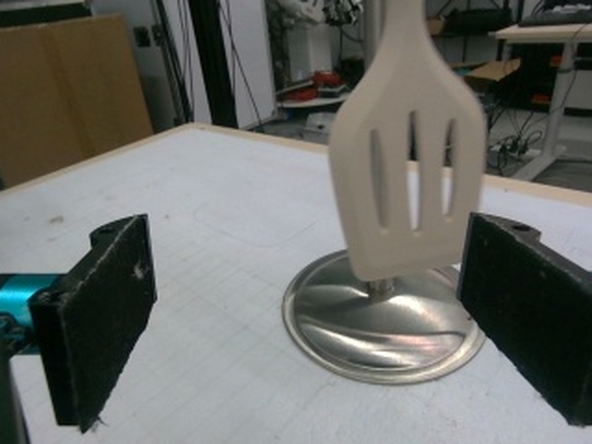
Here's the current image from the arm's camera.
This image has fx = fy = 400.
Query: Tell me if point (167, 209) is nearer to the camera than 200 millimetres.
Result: No.
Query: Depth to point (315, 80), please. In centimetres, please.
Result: Approximately 307 centimetres.
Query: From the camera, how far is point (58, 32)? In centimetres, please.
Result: Approximately 167 centimetres.
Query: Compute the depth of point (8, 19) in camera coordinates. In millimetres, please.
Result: Approximately 1696 millimetres.
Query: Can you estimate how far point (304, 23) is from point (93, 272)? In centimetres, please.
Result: Approximately 311 centimetres.
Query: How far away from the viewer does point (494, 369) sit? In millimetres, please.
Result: Approximately 255 millimetres.
